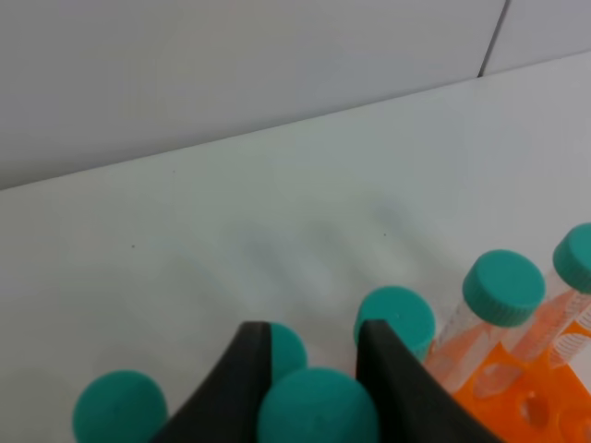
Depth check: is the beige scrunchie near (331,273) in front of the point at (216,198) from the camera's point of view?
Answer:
I can't see the beige scrunchie here.
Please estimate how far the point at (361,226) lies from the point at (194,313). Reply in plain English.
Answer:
Best guess: 106 mm.
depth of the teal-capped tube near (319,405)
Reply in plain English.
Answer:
Approximately 98 mm.
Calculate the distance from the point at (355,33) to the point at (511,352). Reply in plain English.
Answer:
My estimate is 212 mm.
